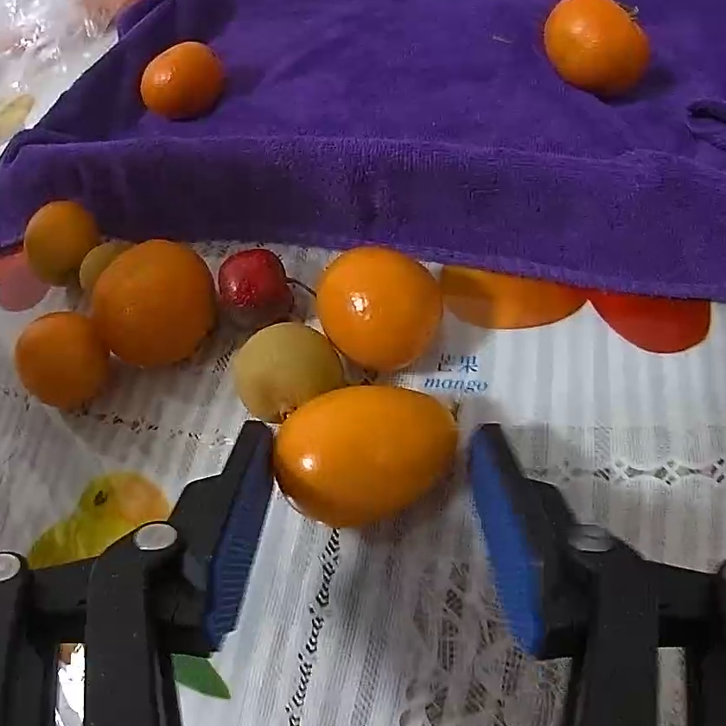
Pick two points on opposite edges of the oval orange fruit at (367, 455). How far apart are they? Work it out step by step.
Real size ≈ 3.0 cm
Edges: (347, 387), (386, 520)
Size in pixels = √((386 - 347)² + (520 - 387)²) = 139 px
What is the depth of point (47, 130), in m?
0.210
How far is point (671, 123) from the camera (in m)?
0.169
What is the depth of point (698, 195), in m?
0.113
